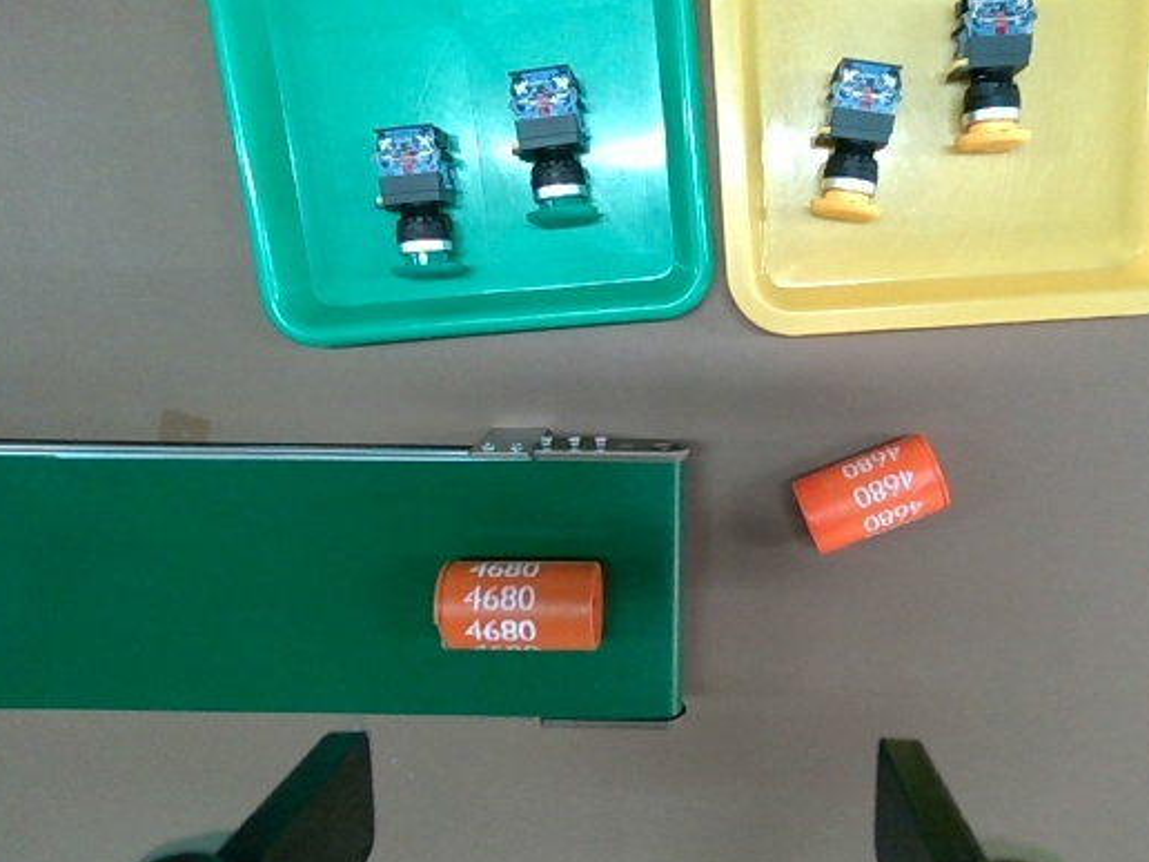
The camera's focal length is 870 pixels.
Operator: If you stood where the camera is, facing the same way, which way, right or left, would you turn your head to look straight at the green tray seen at column 359, row 21?
Robot: left
Operator: Relative to the green tray seen at column 359, row 21, is the camera's pointing error a rightward one?
Robot: yes
